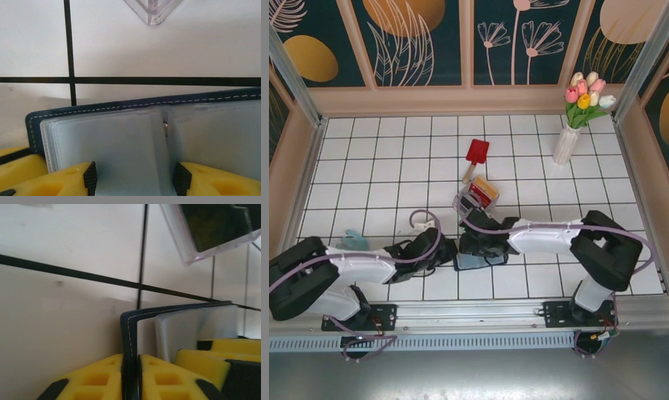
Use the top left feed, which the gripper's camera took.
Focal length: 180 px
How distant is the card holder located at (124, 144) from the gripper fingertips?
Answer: The separation between the fingertips and the card holder located at (124, 144) measures 1.7 cm.
